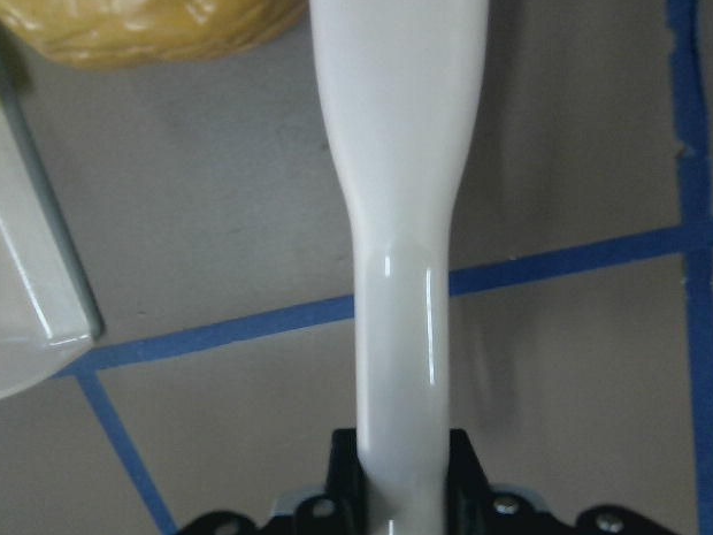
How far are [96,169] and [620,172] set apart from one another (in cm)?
18.0

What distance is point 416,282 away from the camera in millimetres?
108

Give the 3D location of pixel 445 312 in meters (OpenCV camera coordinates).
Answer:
(0.019, 0.010, 0.113)

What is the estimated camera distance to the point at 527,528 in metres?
0.104

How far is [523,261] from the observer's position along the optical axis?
18.7 cm

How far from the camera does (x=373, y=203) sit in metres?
0.107

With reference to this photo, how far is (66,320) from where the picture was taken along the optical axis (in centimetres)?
21.8

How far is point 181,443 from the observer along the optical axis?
0.777 ft

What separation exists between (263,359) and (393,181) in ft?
0.428

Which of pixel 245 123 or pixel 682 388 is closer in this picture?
pixel 245 123

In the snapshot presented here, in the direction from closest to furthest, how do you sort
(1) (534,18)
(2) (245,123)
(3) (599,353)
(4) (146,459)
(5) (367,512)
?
(5) (367,512) < (1) (534,18) < (2) (245,123) < (3) (599,353) < (4) (146,459)

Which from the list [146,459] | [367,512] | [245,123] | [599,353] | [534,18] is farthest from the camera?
[146,459]

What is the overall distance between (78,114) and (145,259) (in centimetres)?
5.5

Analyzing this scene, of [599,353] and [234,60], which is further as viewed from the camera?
[599,353]

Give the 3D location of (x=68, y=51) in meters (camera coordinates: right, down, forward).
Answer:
(-0.075, -0.057, 0.140)

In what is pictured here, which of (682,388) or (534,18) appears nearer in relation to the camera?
(534,18)

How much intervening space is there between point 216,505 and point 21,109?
18.5 centimetres

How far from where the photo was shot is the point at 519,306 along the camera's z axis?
0.640 feet

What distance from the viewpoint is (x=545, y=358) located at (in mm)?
202

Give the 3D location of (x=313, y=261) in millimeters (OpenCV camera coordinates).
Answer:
(-16, -2, 196)

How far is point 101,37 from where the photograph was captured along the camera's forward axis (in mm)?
132

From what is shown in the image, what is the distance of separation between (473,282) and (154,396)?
142 mm
